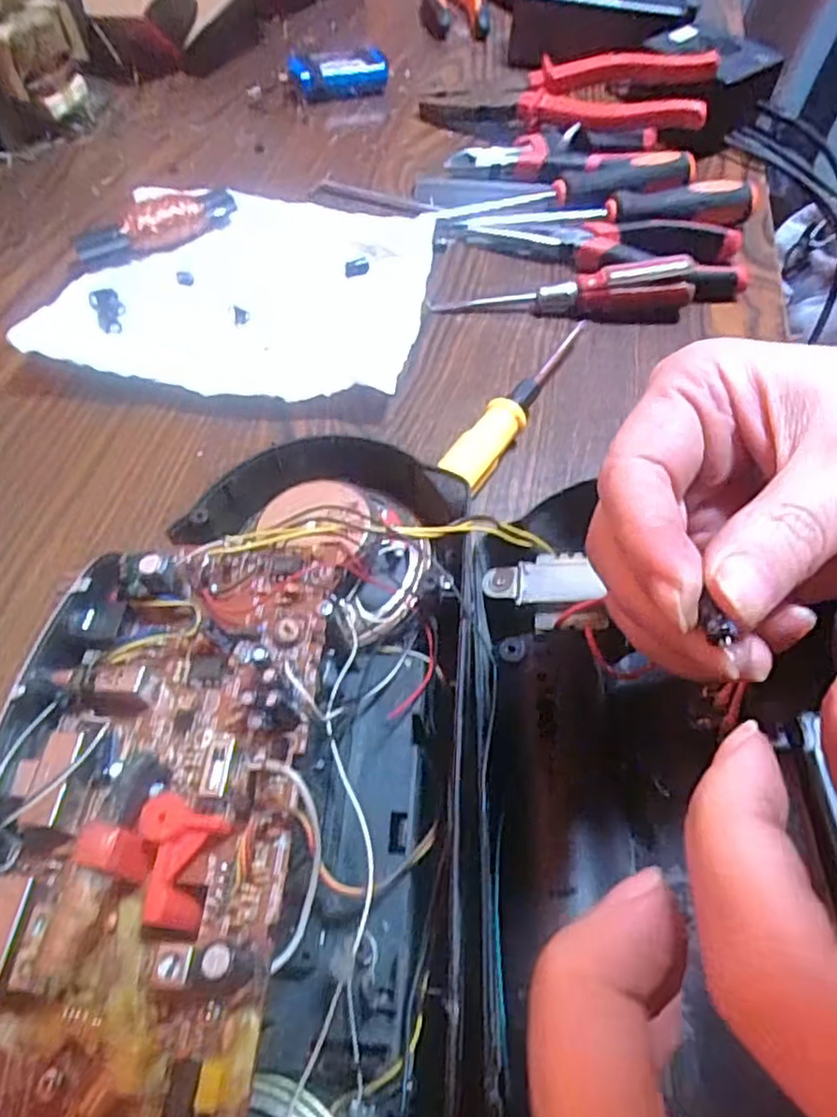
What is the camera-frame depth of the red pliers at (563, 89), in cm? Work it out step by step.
Opposite edges: (418, 106), (707, 104)
Real size across the view ≈ 19.9 cm
Size in pixels = √((707 − 418)² + (106 − 104)²) = 289 px
Focal length ≈ 670 px
Distance = focal length × real size ÷ size in pixels = 670 × 19.9 ÷ 289 = 46.1 cm
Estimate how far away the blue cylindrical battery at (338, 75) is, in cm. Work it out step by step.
Opposite edges: (288, 80), (389, 72)
Real size across the view ≈ 7.5 cm
Size in pixels = √((389 − 288)² + (80 − 72)²) = 101 px
Distance = focal length × real size ÷ size in pixels = 670 × 7.5 ÷ 101 = 49.8 cm
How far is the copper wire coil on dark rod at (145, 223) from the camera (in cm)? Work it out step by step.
Opposite edges: (73, 245), (234, 196)
Real size across the view ≈ 9.4 cm
Size in pixels = √((234 − 73)² + (245 − 196)²) = 168 px
Distance = focal length × real size ÷ size in pixels = 670 × 9.4 ÷ 168 = 37.5 cm
